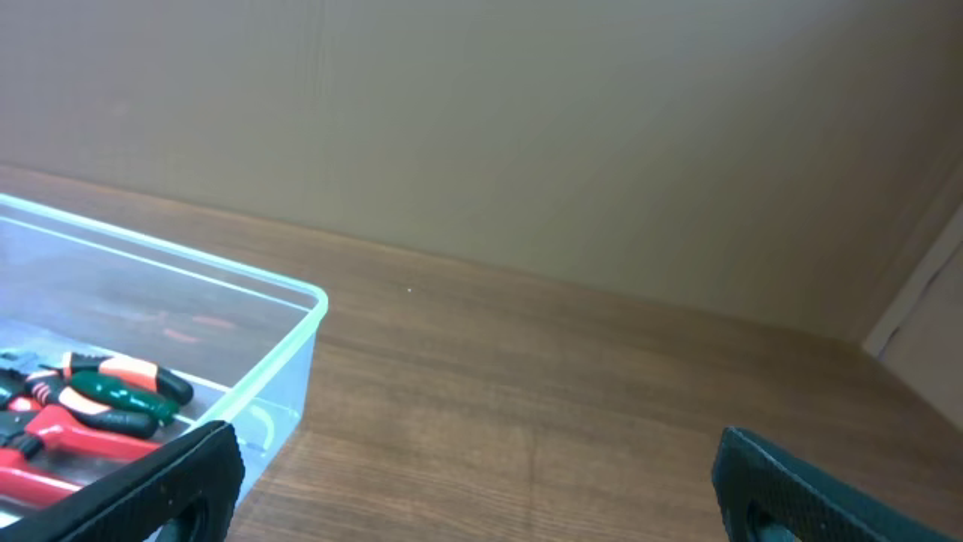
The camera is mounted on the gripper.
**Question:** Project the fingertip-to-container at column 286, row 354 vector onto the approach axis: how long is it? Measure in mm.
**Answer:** Around 136 mm

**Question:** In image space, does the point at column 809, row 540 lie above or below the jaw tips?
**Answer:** Below

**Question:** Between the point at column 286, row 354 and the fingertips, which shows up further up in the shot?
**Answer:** The point at column 286, row 354

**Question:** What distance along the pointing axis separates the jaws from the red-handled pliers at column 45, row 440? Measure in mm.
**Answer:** Around 130 mm

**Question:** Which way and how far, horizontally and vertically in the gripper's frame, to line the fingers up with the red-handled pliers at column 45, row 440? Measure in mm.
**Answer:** Left: 239 mm and down: 126 mm

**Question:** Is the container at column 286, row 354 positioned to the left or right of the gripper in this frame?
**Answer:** Left

